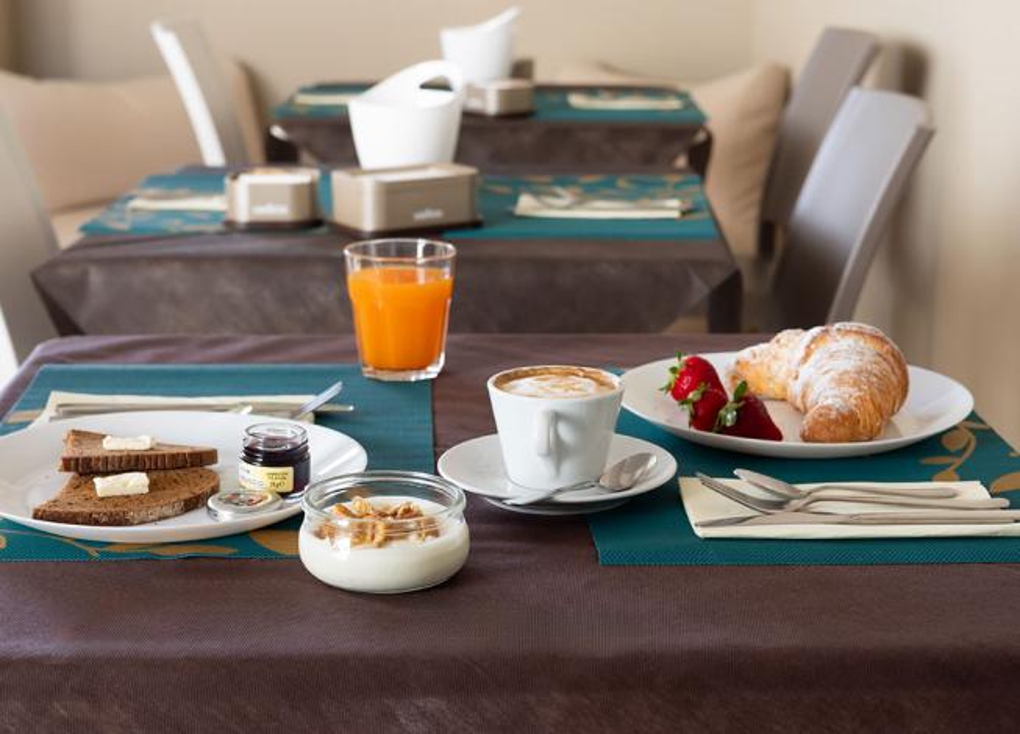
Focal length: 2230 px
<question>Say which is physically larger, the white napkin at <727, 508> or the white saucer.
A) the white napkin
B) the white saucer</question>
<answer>A)</answer>
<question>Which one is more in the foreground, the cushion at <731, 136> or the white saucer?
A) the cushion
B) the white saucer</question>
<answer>B)</answer>
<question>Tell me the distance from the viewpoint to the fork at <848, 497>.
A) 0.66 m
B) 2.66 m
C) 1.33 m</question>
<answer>C)</answer>
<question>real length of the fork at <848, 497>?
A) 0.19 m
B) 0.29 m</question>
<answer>A)</answer>
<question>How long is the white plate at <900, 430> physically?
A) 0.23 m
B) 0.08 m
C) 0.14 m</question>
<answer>A)</answer>
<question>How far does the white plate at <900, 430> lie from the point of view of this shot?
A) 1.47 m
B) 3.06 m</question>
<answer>A)</answer>
